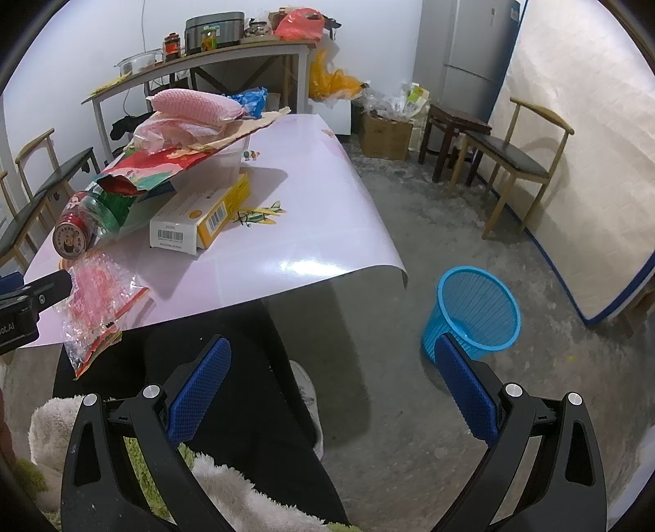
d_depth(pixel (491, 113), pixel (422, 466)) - 92.7 cm
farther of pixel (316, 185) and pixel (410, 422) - Pixel (410, 422)
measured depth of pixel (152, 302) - 17.8 cm
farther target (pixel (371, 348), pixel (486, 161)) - Pixel (486, 161)
